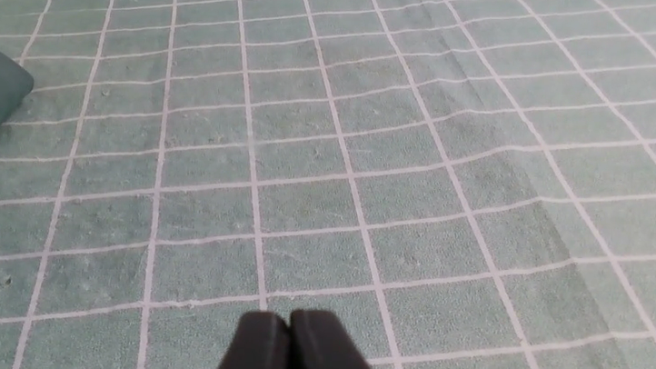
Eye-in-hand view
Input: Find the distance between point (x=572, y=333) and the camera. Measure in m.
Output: Approximately 0.326m.
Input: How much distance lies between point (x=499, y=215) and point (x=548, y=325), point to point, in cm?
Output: Approximately 7.2cm.
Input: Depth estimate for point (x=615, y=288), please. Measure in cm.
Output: Approximately 34.8cm.
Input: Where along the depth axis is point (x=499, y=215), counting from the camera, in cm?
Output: Approximately 38.8cm.
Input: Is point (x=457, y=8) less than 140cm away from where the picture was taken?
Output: Yes.
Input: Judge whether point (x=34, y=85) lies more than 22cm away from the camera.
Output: Yes.
